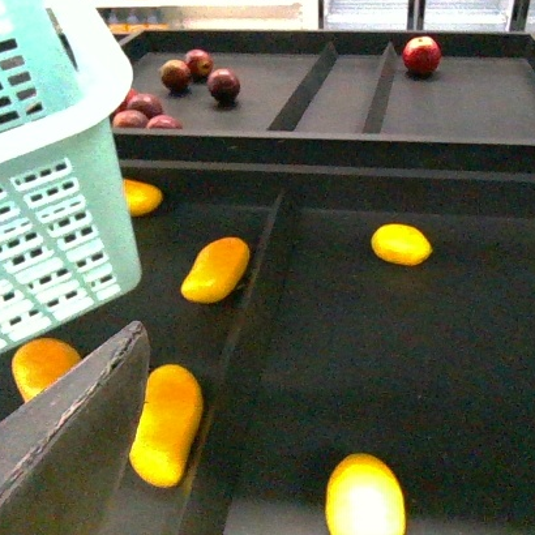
**Question:** Suppose you drive the end effector forward by 380 mm. Would you still come up short of the basket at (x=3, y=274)? Reply YES or NO.
**Answer:** NO.

**Question:** Left or right of the gripper: the basket?
**Answer:** left

